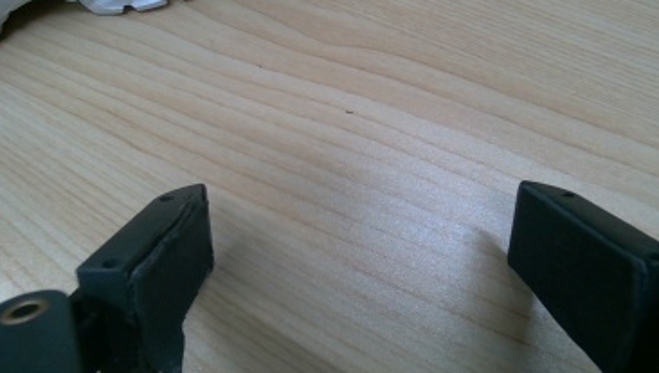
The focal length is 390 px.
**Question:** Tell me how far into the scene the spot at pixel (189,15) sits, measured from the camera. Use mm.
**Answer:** 150 mm.

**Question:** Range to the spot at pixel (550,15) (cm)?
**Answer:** Close to 14.8 cm.

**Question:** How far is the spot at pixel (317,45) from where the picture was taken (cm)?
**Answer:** 14.2 cm or so.

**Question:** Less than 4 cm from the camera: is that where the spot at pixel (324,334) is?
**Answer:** no

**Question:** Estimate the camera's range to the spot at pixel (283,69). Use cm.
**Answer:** 13.6 cm, roughly.

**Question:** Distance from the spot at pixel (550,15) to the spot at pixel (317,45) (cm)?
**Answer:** Estimated: 9.1 cm.

